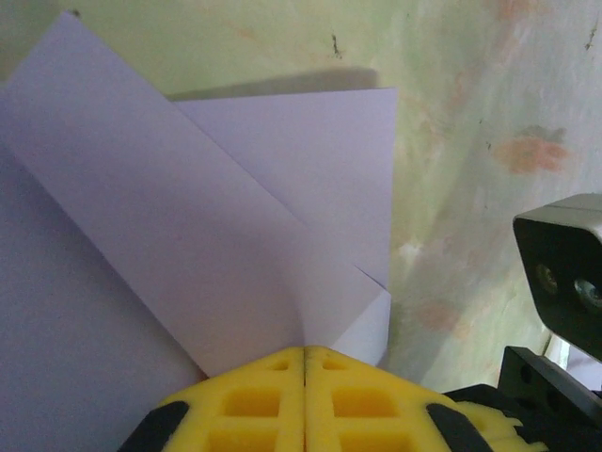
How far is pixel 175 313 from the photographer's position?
68 millimetres

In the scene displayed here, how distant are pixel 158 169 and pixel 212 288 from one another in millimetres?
25

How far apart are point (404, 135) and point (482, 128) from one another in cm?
6.1

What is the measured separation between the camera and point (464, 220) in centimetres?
15.6

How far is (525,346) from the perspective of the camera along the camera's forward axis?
0.302 metres

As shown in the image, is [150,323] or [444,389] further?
[444,389]

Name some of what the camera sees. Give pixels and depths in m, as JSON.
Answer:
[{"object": "half-folded sheet", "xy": [235, 234], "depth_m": 0.074}]

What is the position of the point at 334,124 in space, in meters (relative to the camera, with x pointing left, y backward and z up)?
(-0.008, -0.088, 0.024)

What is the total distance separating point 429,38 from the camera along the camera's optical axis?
11.0cm

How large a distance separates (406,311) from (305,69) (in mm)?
93

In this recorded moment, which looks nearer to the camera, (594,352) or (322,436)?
(322,436)

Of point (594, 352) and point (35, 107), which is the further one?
point (594, 352)

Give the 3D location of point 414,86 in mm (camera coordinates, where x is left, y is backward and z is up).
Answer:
(-34, -109, 41)

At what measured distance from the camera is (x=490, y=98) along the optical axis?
0.152m

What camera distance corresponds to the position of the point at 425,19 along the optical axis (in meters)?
0.107

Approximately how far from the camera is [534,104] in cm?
19.6

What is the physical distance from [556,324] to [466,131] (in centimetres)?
7.4

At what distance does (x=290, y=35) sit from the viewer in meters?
0.074
